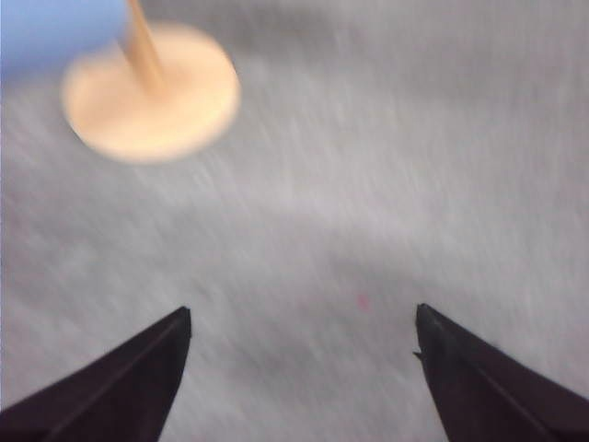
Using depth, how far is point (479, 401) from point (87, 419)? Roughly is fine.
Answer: Roughly 8 cm.
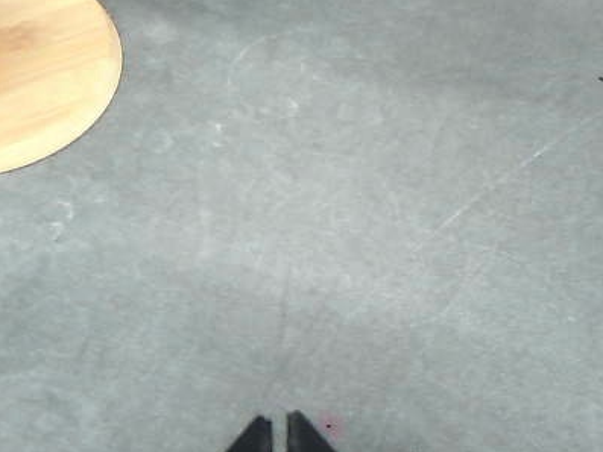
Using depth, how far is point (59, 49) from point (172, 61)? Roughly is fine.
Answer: Roughly 6 cm.
